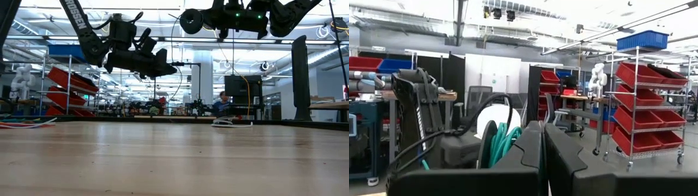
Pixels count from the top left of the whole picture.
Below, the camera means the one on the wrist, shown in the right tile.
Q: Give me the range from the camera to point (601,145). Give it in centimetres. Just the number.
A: 336.2
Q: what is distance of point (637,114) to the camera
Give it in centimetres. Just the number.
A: 271.4
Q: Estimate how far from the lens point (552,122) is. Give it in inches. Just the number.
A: 142.2
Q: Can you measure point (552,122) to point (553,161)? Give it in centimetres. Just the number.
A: 359.9
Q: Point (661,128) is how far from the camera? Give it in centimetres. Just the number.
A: 279.2
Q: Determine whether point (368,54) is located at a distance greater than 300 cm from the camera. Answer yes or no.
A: Yes
